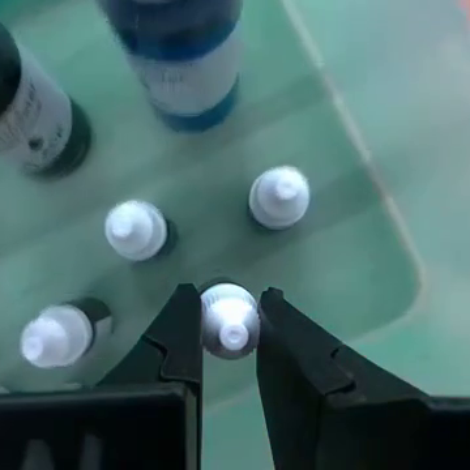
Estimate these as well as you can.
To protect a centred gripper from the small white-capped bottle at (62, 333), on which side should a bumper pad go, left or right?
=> Left
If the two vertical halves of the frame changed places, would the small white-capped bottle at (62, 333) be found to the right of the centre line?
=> Yes
